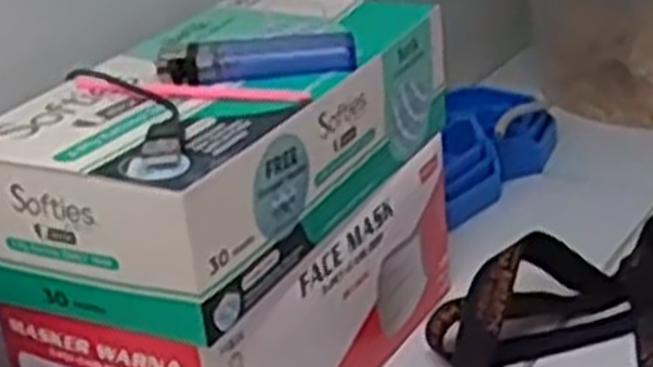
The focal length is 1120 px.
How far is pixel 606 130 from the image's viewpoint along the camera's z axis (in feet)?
2.486

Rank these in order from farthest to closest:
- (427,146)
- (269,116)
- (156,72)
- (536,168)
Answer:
1. (536,168)
2. (427,146)
3. (156,72)
4. (269,116)

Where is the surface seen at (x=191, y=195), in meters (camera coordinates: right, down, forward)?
(-0.044, 0.004, 0.369)

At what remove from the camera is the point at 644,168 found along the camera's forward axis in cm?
75.0

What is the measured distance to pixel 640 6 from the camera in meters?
0.795

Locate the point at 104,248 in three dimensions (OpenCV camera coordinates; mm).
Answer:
(-76, 23, 389)

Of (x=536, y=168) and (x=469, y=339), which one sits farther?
(x=536, y=168)

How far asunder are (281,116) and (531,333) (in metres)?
0.190

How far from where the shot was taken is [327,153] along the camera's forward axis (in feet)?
1.457

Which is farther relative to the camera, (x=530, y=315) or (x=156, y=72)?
(x=530, y=315)

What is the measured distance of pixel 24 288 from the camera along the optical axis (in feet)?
1.375

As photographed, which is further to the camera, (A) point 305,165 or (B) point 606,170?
(B) point 606,170

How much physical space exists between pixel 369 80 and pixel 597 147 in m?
0.335

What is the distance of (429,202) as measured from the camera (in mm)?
546

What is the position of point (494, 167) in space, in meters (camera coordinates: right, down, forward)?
(0.100, -0.010, 0.668)

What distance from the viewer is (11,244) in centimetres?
41.0

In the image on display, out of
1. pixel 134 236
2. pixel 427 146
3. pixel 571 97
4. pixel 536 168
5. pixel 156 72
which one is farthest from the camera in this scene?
pixel 571 97

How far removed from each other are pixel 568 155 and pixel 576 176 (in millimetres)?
16

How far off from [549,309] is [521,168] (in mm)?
165

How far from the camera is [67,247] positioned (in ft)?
1.300

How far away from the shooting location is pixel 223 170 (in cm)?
38.3

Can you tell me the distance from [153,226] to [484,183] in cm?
33.0

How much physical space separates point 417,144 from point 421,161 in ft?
0.040
